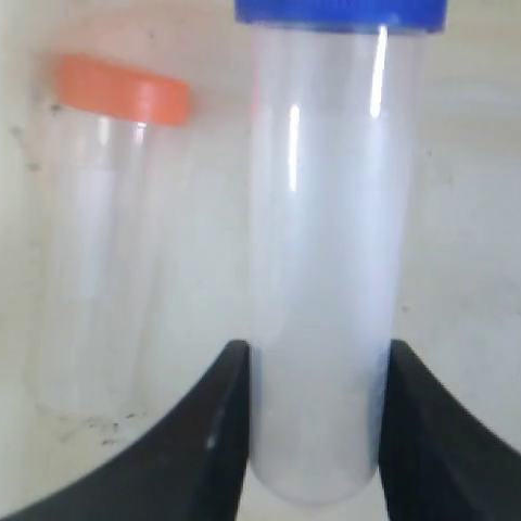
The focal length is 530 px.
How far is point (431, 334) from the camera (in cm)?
16.1
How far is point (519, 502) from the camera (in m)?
0.06
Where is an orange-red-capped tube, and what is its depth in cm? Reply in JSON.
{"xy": [97, 86], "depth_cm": 14.7}
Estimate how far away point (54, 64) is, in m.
0.16
